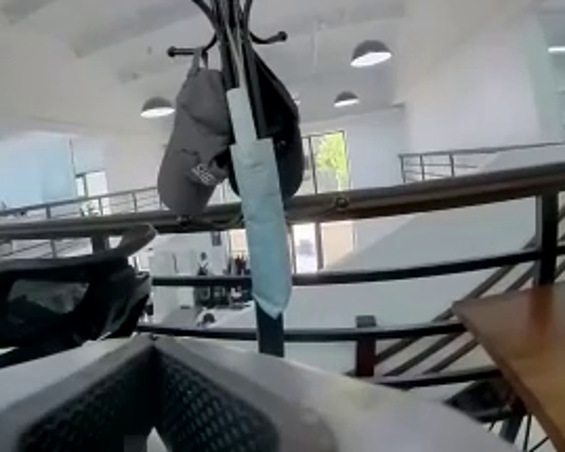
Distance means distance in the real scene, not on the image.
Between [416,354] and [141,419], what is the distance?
2.961 metres

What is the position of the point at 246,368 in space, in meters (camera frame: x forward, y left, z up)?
(0.089, 0.008, -0.041)

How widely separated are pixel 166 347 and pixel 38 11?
4.731 metres

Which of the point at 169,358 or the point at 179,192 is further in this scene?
the point at 179,192

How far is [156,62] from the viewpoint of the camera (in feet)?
15.817

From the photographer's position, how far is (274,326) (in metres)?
0.599

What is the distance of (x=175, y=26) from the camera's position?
406.4 centimetres

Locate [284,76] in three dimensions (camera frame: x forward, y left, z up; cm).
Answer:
(591.0, -17.1, 282.7)

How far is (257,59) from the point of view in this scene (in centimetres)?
52.7

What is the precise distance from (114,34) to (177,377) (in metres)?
5.356

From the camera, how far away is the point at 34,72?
3.577 meters

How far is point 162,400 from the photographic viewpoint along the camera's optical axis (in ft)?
0.311

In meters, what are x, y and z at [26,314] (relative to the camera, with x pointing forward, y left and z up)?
(0.346, 0.347, -0.141)

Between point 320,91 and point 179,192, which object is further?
point 320,91

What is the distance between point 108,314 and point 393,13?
5851 mm

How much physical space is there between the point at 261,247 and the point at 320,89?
20.617ft

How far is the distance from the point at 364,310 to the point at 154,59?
16.181ft

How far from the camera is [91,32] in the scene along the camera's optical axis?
11.798 ft

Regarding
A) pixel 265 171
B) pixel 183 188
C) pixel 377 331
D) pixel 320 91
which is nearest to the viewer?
pixel 265 171

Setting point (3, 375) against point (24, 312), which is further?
point (24, 312)

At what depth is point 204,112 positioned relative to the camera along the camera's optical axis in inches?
19.72

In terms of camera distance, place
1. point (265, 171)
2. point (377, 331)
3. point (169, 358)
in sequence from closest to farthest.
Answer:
1. point (169, 358)
2. point (265, 171)
3. point (377, 331)

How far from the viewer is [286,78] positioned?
5.997 m
